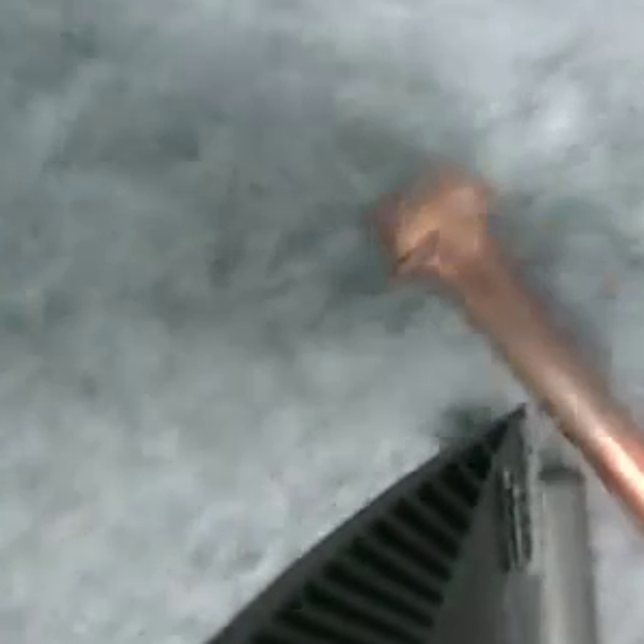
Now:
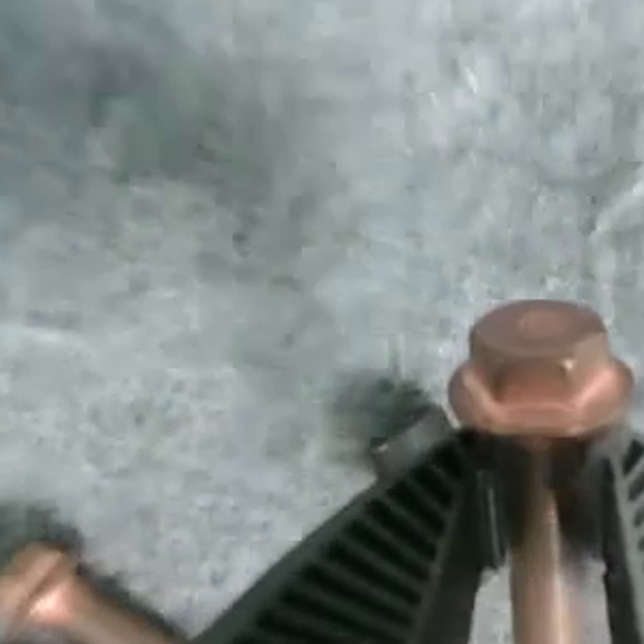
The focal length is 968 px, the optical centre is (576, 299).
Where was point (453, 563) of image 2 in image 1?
on the gripper
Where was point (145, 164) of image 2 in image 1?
[99, 153]
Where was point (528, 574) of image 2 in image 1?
moved
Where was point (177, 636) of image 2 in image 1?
out of view
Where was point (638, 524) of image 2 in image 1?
on the gripper
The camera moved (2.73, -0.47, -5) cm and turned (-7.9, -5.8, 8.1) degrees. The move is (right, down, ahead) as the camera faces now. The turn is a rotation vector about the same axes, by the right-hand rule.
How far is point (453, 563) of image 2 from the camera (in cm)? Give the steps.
In image 1: it moves with the camera, so can't triangulate
Estimated depth ≈ 10.6 cm
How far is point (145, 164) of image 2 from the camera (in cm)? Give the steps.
In image 1: (99, 153)
Lens distortion: small
Corrected for the turn = (99, 153) rotated by (7.9, 5.8, -8.1) degrees = (180, 84)
Shift in y = 84 - 164 = -80 px
Pixels from centre = 84 - 299 = -215 px
Depth = (focal length × move down - pixels from centre × move ahead) / shift = (968 × (-0.47) - (-215) × (-5)) / (-80) = (-454.96 - 1075) / (-80) = -1529.96 / (-80) = 19.1 cm
